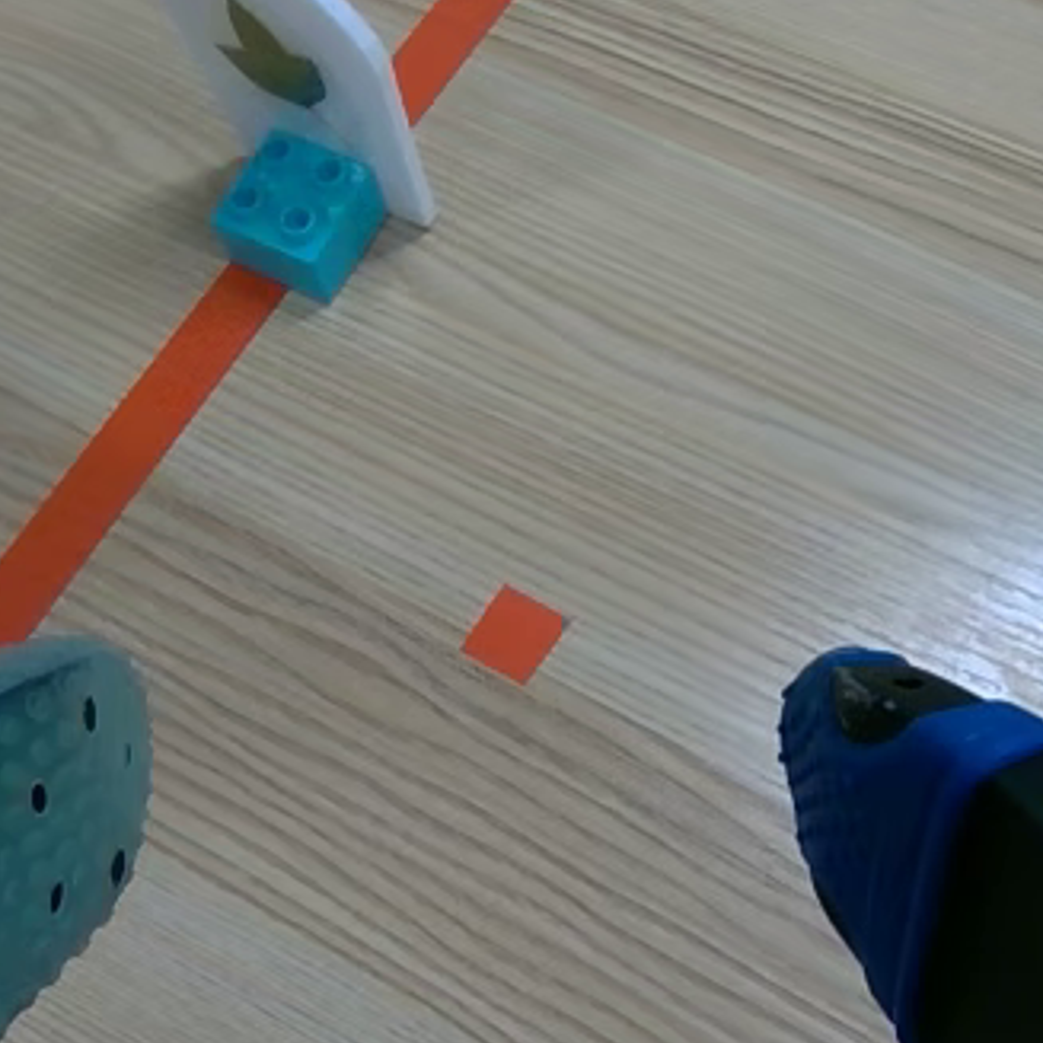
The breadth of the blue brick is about 4 cm.
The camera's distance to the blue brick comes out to 33 cm.
